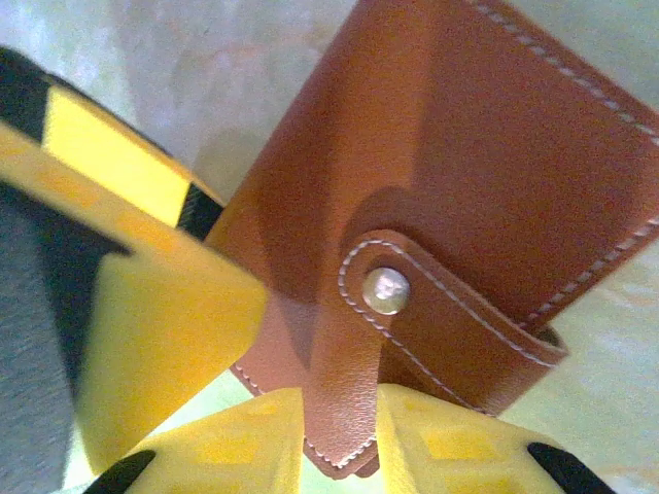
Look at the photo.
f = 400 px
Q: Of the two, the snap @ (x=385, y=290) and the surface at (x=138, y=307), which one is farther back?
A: The snap @ (x=385, y=290) is farther.
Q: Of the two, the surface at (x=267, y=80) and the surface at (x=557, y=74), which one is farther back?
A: The surface at (x=267, y=80) is farther.
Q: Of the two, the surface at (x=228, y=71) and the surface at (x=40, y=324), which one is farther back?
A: The surface at (x=228, y=71) is farther.
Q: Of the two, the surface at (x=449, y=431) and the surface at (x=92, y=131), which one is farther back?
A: The surface at (x=92, y=131) is farther.
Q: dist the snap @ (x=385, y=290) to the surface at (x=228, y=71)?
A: Roughly 93 millimetres in a straight line.
